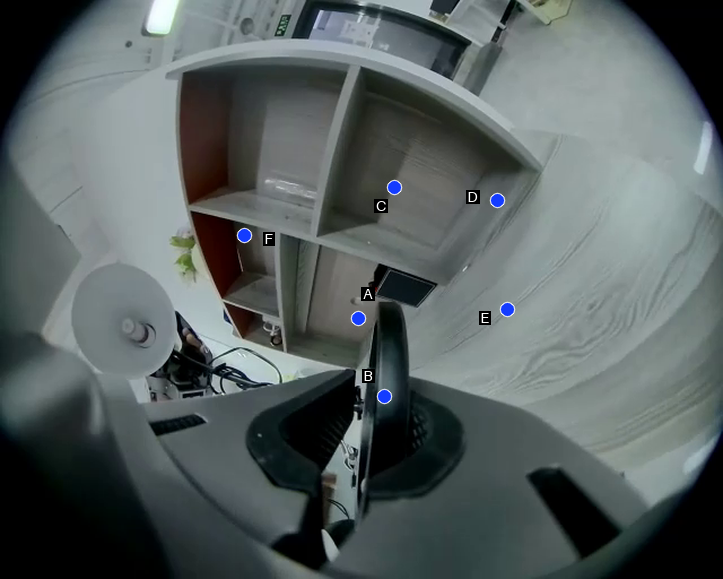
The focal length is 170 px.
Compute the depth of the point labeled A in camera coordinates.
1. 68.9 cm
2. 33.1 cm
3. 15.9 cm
1
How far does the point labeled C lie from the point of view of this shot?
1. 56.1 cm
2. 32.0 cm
2
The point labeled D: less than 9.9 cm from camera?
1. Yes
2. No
2
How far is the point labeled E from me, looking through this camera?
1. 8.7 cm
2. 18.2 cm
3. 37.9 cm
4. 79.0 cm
2
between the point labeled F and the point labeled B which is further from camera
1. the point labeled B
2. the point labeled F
2
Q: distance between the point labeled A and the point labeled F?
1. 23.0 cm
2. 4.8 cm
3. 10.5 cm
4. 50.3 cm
4
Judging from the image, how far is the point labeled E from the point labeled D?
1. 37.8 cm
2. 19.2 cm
2
